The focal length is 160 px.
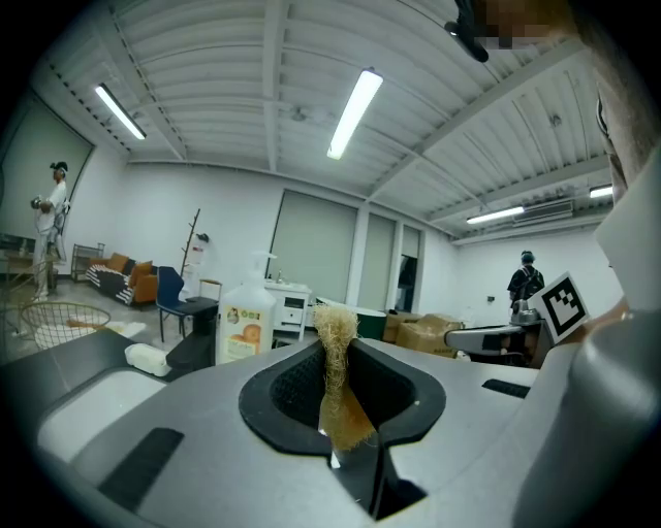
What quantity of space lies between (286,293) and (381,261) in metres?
2.16

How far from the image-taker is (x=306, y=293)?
7.433 feet

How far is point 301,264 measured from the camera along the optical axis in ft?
9.37

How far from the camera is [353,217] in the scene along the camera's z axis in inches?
128.02

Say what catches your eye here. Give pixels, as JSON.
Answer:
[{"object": "loofah", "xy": [336, 376]}]

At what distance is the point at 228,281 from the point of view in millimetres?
2341

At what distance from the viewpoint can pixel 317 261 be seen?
2.96 m

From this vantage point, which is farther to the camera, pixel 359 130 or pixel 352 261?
pixel 352 261

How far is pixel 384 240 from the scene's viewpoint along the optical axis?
3.44 m

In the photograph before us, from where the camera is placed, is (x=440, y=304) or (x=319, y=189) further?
(x=440, y=304)

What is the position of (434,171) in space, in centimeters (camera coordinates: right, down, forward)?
(158.0, -148.3, 206.9)

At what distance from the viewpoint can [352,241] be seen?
321.8 cm

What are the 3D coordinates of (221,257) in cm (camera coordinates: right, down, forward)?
(-194.4, -10.5, 231.9)

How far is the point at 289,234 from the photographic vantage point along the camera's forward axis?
110.71 inches

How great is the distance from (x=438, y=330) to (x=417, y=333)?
364mm

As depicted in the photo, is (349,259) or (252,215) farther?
(349,259)

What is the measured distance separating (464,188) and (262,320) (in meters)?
3.06

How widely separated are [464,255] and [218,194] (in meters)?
6.17
